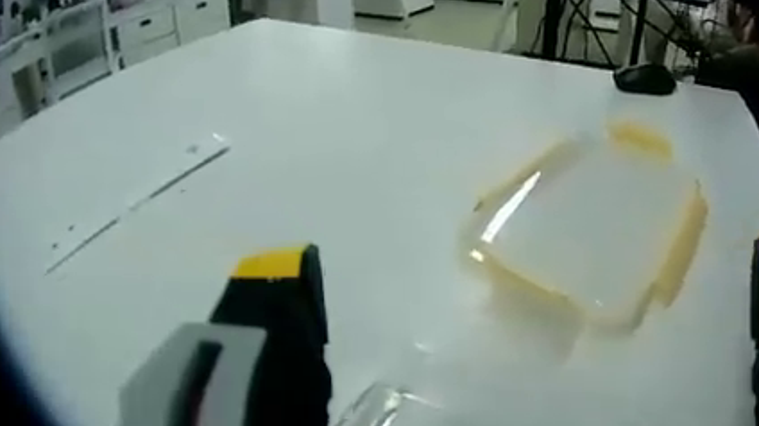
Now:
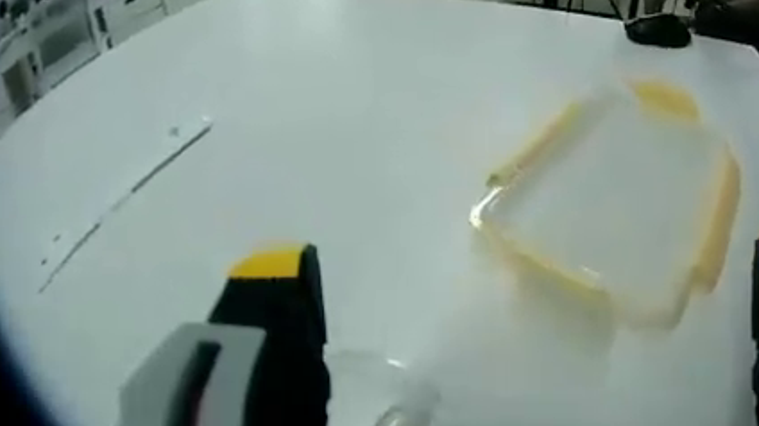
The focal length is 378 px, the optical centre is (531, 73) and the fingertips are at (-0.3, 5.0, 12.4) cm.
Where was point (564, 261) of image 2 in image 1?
[539, 275]
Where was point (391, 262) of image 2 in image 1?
[386, 270]
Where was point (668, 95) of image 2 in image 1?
[645, 137]
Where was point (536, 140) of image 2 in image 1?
[520, 173]
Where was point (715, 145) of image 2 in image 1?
[685, 182]
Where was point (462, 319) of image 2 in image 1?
[446, 320]
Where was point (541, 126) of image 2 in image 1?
[526, 161]
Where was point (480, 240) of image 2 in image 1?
[466, 256]
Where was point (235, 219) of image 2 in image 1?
[244, 227]
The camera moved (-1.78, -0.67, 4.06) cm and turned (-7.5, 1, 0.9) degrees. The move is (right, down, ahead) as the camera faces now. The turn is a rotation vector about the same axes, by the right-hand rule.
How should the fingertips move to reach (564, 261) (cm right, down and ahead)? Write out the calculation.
In image 1: (539, 275)
Lens distortion: too large to triangulate
Depth ≈ 20.3 cm
Right of the camera ≈ 2.0 cm
Down from the camera ≈ 11.1 cm
From the fingertips = (right, down, depth) − fingertips = (2.0, 11.1, 20.3) − (-0.3, 5.0, 12.4) = (2.3, 6.1, 7.9) cm
Would the fingertips close on that exact spot? no
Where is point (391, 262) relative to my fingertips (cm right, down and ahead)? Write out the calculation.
In image 1: (386, 270)
Lens distortion: too large to triangulate
Depth ≈ 19.3 cm
Right of the camera ≈ -8.4 cm
Down from the camera ≈ 11.2 cm
From the fingertips = (right, down, depth) − fingertips = (-8.4, 11.2, 19.3) − (-0.3, 5.0, 12.4) = (-8.1, 6.2, 6.9) cm
Would the fingertips close on that exact spot? no
